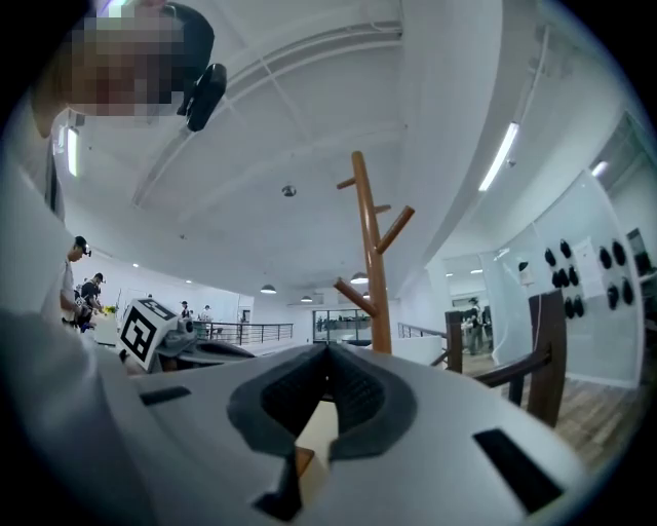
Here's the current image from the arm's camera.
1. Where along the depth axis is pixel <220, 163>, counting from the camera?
6.8 ft
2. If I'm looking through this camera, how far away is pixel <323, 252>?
16.1 ft
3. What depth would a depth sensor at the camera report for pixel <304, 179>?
8.4 ft
